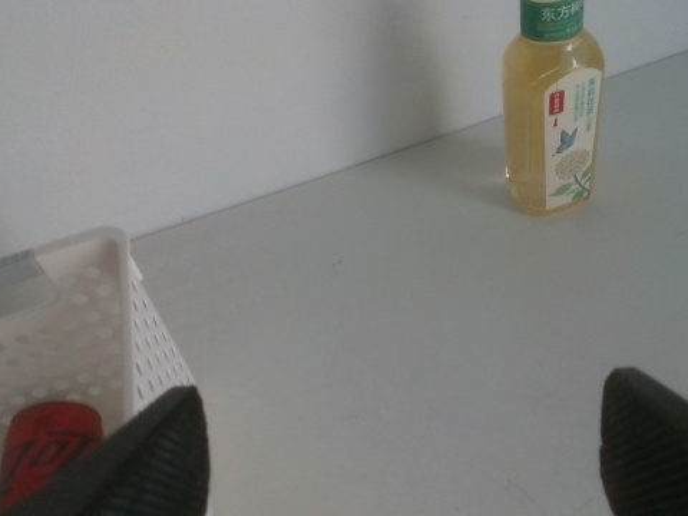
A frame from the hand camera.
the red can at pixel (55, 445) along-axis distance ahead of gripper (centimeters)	23.1
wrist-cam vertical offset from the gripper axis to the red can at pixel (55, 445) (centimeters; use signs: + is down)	17.6
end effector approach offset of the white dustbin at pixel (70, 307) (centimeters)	26.9
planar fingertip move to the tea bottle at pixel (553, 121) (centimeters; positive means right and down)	11.0, 0.0
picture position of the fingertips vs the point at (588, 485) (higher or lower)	higher
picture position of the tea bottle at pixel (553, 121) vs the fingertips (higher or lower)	higher
